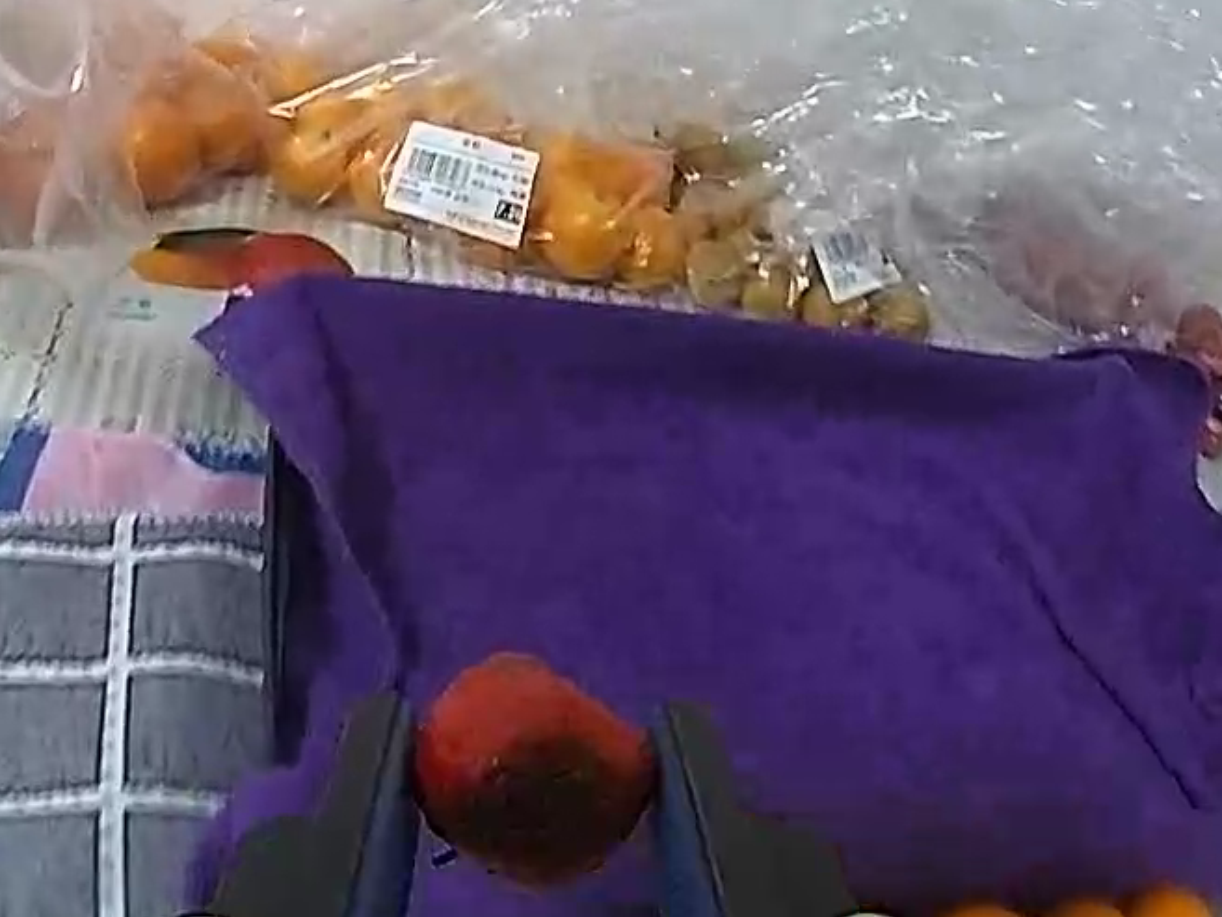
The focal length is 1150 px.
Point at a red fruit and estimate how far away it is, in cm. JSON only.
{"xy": [534, 767], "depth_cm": 10.8}
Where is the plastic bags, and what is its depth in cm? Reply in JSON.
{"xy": [475, 172], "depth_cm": 43.1}
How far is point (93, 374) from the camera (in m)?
0.346
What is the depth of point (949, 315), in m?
0.457
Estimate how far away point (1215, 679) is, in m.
0.333
